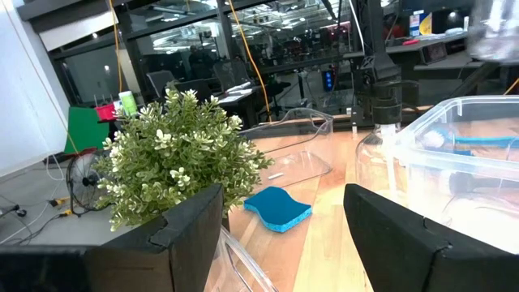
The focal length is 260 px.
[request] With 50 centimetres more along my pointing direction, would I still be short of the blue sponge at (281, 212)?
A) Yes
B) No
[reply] B
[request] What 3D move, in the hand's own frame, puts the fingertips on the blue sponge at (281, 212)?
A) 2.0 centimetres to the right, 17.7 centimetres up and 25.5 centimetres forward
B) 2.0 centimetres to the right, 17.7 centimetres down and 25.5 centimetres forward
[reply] B
